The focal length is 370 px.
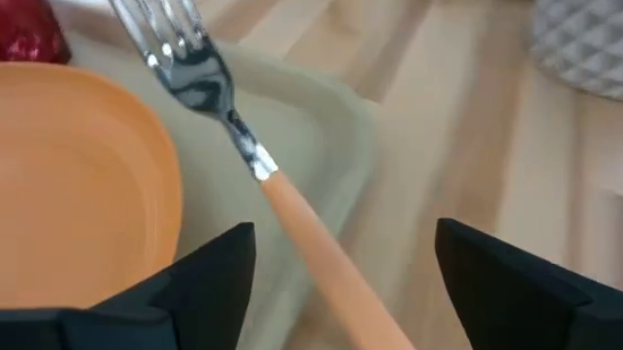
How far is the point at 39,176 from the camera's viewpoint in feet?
0.722

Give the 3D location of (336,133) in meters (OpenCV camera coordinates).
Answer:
(0.016, -0.027, 0.235)

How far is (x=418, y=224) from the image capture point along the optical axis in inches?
8.06

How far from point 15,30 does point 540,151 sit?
13.87 inches

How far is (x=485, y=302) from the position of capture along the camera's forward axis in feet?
0.267

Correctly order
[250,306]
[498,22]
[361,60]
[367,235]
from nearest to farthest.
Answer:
[250,306] → [367,235] → [361,60] → [498,22]

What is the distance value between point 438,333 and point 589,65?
0.740 ft

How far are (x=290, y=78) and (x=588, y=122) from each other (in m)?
0.211

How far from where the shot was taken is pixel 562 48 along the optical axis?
0.885 ft

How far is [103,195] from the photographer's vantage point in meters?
0.212

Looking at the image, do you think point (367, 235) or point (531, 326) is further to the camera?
point (367, 235)

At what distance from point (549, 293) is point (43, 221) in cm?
23.5

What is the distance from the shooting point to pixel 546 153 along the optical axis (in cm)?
23.8

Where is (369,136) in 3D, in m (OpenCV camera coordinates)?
(0.034, -0.023, 0.215)

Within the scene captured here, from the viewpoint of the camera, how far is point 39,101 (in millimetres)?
242

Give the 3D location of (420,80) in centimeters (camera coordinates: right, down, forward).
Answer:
(8.4, -7.2, 28.0)

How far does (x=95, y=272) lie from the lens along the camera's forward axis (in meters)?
0.185

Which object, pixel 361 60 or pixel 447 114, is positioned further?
pixel 361 60

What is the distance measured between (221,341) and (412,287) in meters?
0.127

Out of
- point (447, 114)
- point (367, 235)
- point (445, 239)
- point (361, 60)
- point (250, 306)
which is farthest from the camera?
point (361, 60)

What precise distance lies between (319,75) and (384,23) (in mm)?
124

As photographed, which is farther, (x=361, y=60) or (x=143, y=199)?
(x=361, y=60)

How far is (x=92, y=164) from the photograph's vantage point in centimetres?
22.6
